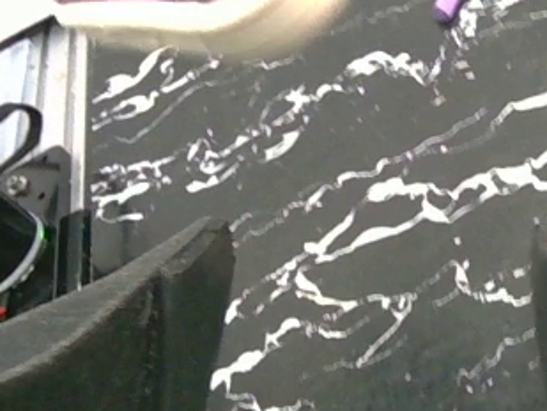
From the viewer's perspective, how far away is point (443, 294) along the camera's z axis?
0.351 meters

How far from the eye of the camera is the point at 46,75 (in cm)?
68.2

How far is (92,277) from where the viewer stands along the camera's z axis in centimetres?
49.0

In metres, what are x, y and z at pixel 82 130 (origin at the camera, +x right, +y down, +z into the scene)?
(-0.138, -0.057, 0.601)

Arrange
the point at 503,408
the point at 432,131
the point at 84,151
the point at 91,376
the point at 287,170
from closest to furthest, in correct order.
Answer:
the point at 91,376 < the point at 503,408 < the point at 432,131 < the point at 287,170 < the point at 84,151

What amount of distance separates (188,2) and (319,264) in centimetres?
30.6

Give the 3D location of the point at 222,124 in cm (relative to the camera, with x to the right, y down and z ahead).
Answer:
(-3.2, -5.3, 51.5)

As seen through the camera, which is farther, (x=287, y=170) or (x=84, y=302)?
(x=287, y=170)

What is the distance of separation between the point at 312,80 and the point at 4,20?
0.361 meters

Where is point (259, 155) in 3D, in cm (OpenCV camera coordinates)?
(-0.7, -3.1, 47.8)

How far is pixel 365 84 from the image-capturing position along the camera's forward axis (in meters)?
0.468

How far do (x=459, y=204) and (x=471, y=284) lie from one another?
0.047 m

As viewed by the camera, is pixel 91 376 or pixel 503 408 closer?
pixel 91 376

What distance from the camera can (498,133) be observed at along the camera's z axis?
0.389 metres

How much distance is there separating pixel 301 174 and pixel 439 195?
9.2cm

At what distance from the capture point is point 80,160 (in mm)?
576

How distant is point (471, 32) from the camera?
1.465ft

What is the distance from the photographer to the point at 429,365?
0.334 metres

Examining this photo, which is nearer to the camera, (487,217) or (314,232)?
(487,217)

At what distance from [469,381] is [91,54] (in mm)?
466

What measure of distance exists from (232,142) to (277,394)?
0.184 m

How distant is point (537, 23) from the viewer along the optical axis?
421mm

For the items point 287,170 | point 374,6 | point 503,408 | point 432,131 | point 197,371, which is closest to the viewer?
point 197,371
